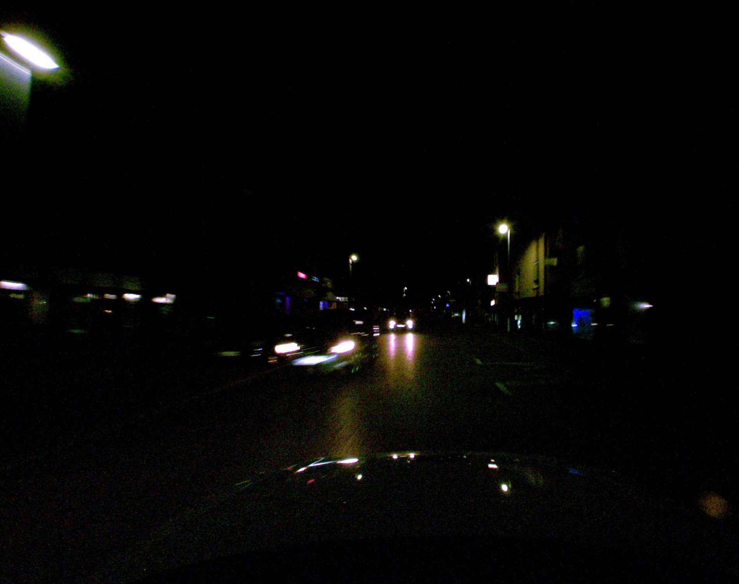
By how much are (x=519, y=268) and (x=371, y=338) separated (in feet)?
55.5

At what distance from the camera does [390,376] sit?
8925mm

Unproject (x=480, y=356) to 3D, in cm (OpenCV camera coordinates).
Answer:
(364, 211, 1201)

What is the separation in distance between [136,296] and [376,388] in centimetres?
1453

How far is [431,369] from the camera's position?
9663 mm

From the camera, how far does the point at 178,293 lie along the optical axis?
787 inches

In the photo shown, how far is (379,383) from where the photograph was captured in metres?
8.07

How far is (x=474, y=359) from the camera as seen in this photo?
11408 millimetres

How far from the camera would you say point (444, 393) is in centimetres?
685

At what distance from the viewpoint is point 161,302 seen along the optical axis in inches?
904

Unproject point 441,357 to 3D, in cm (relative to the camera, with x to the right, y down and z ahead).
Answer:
(238, 215, 1236)

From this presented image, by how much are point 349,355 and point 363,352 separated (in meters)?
0.80

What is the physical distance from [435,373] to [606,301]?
7699 millimetres

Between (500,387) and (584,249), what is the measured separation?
10.4 metres

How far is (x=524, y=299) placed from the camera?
895 inches

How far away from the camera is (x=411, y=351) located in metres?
14.6

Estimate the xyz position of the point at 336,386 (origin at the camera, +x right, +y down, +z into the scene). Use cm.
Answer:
(-69, 195, 799)

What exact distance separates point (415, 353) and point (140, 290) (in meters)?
12.4
